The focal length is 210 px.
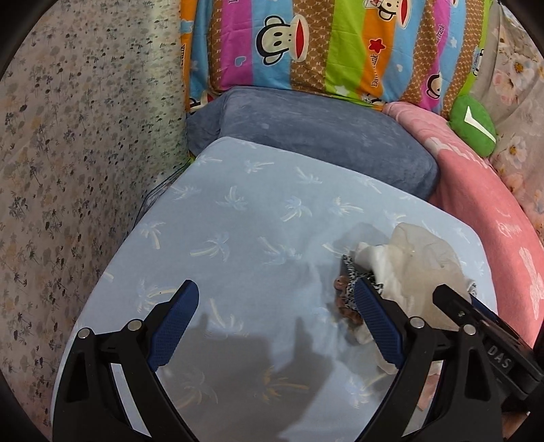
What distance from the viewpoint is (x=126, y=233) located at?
0.486 metres

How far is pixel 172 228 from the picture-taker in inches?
9.91

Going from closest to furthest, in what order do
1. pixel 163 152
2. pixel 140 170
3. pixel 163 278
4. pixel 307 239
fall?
pixel 163 278 → pixel 307 239 → pixel 140 170 → pixel 163 152

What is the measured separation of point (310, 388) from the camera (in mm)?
155

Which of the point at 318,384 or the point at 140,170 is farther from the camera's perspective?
the point at 140,170

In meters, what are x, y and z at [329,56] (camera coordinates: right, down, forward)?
(0.189, -0.589, 0.553)

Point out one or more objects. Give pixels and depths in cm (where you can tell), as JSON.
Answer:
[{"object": "speckled wall", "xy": [68, 170]}, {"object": "tulle", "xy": [425, 258], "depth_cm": 15.3}, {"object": "black-and-white patterned scrap", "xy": [354, 289]}]

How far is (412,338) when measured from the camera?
0.204 ft

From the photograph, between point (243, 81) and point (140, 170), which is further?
point (243, 81)

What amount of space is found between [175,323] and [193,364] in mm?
121

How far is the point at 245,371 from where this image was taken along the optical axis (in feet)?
0.524

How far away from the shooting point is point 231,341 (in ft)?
0.583

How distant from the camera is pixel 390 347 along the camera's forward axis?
6.6cm

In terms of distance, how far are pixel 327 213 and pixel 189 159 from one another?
645 mm

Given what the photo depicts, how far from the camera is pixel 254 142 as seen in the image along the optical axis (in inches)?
16.46

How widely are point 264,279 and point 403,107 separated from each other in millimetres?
944

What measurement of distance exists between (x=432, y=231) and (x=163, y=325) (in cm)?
41.2

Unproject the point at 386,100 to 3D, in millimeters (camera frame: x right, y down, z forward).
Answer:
(493, -553, 733)
